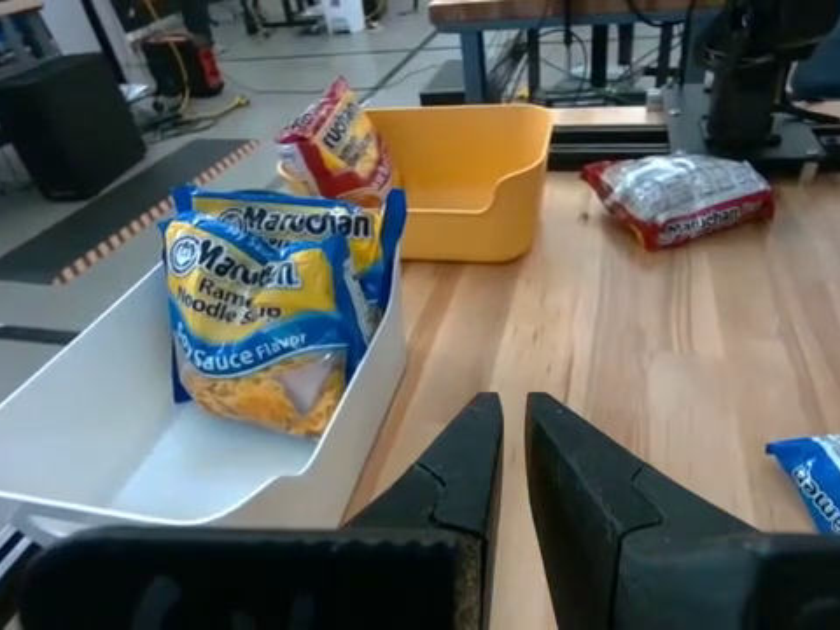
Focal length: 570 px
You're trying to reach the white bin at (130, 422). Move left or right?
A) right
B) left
B

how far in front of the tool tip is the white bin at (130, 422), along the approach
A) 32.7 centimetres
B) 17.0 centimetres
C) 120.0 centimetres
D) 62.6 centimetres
B

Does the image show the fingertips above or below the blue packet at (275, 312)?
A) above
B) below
B

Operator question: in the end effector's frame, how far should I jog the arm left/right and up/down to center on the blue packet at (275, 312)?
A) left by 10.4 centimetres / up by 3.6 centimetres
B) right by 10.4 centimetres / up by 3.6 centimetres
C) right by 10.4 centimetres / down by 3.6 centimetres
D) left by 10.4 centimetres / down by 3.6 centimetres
D

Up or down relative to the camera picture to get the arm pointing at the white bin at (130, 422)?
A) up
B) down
B

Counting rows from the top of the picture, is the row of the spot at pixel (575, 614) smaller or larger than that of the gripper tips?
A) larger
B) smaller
A

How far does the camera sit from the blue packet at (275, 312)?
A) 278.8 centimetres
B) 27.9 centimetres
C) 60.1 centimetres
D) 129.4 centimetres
B

